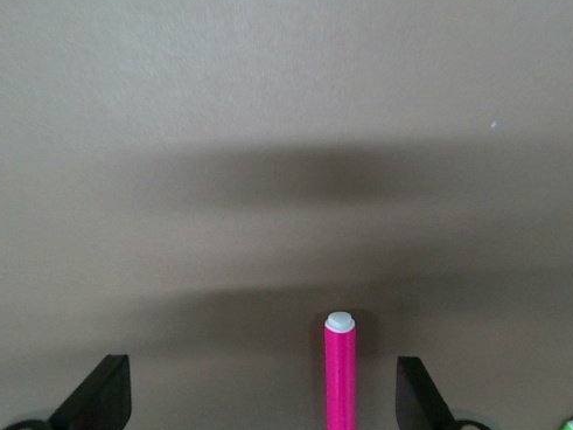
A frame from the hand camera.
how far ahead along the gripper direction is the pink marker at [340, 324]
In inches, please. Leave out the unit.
2.7
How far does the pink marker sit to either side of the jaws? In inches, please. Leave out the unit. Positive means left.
-1.4
